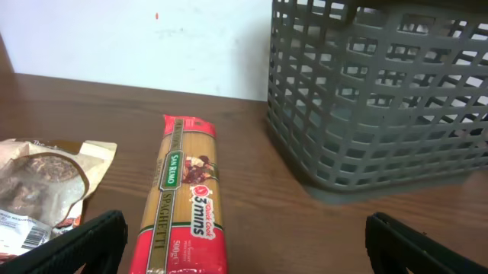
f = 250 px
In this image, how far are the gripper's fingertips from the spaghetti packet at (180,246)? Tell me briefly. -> The spaghetti packet at (180,246) sits 161 millimeters from the gripper's fingertips.
